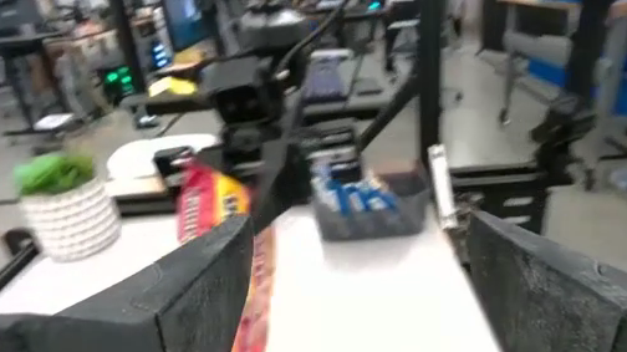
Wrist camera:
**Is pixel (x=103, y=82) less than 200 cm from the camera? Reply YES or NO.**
NO.

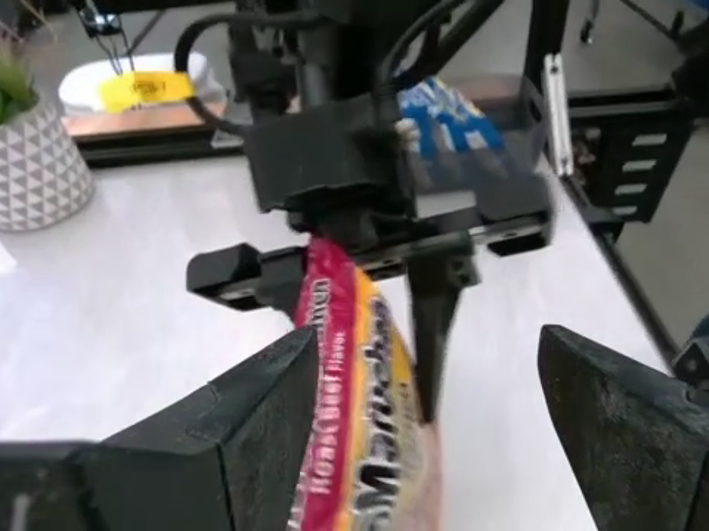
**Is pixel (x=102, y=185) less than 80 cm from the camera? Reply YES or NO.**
YES.

